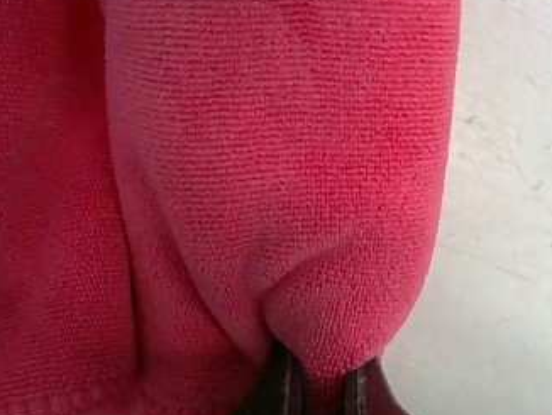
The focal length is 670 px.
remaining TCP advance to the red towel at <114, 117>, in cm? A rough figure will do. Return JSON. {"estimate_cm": 3}
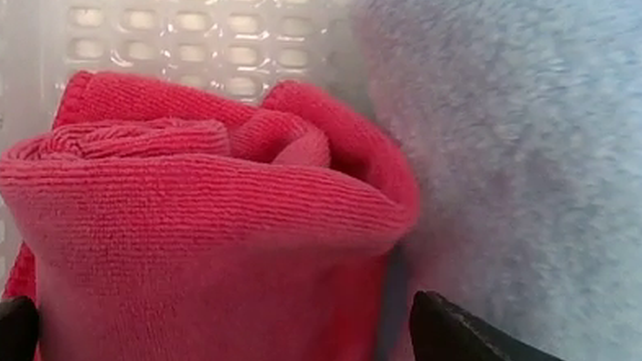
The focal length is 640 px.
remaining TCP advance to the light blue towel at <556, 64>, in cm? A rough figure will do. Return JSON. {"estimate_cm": 2}
